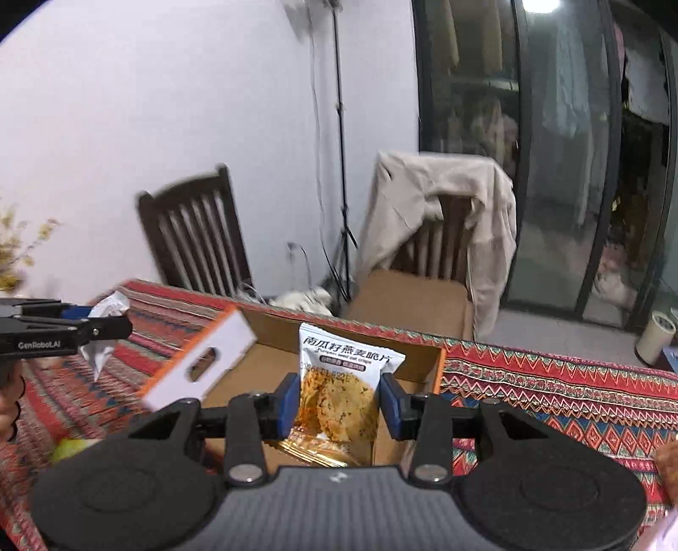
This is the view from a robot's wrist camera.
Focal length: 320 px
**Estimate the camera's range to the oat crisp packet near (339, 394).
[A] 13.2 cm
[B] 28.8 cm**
A

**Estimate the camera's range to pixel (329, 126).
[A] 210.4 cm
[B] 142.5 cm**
B

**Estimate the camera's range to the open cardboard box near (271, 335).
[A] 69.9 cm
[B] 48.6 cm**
B

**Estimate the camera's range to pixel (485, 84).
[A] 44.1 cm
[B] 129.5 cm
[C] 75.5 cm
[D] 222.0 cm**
B

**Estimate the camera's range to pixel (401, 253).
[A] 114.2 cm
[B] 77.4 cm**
A

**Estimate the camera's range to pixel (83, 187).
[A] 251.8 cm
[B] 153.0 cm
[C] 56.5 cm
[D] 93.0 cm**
C

